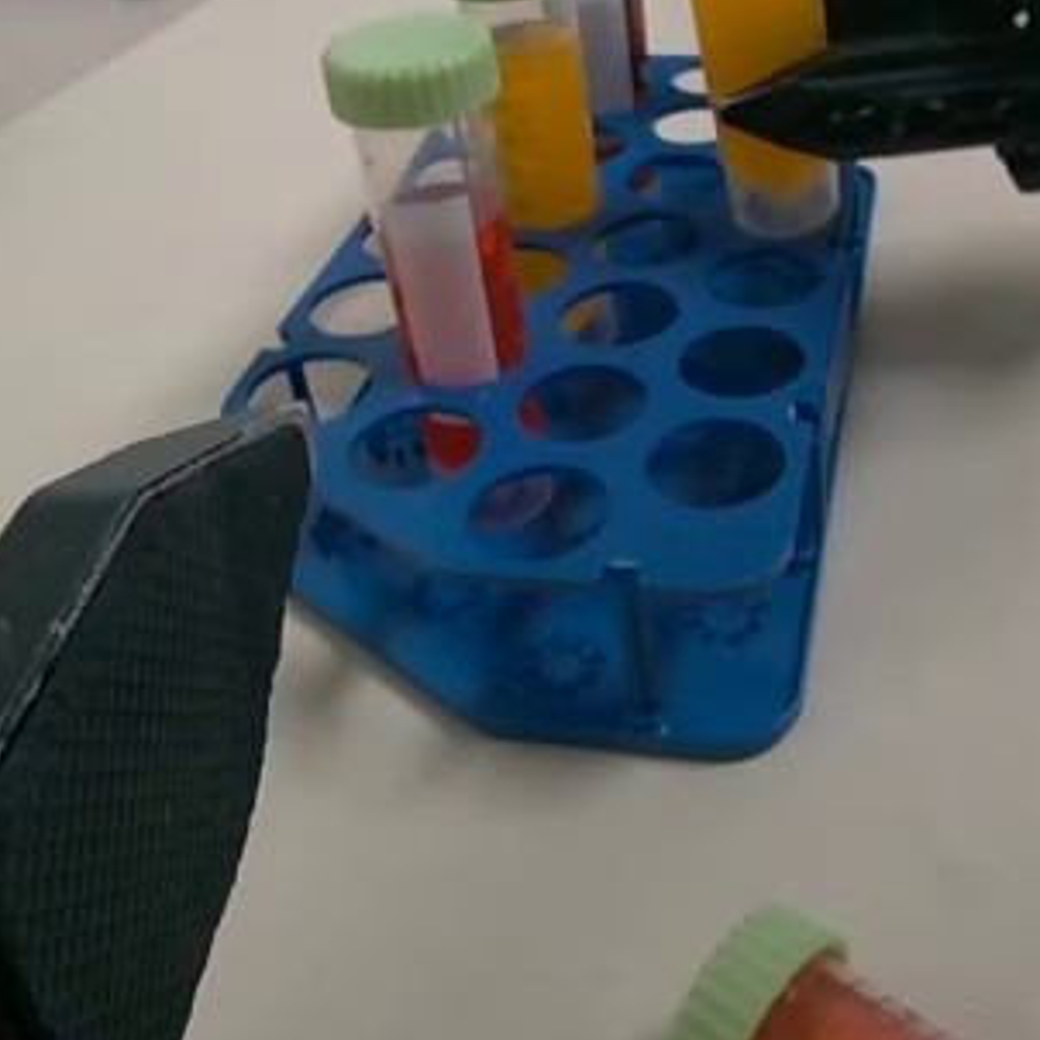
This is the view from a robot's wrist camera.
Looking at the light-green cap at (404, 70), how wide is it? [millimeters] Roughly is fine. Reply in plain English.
Roughly 35 millimetres.

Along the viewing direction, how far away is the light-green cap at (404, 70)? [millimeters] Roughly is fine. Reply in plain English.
It's 272 millimetres away.

